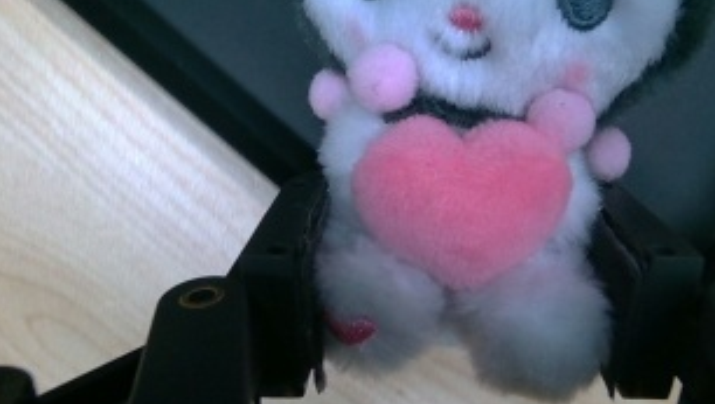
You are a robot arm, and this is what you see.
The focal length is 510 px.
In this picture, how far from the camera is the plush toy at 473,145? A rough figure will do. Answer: Approx. 7 centimetres
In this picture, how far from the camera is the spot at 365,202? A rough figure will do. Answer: Approx. 7 centimetres
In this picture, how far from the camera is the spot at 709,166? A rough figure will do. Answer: Approx. 15 centimetres
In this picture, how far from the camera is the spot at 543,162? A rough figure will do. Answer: Approx. 7 centimetres
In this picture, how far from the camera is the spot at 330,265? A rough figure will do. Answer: Approx. 8 centimetres
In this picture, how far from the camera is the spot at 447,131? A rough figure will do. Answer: Approx. 7 centimetres
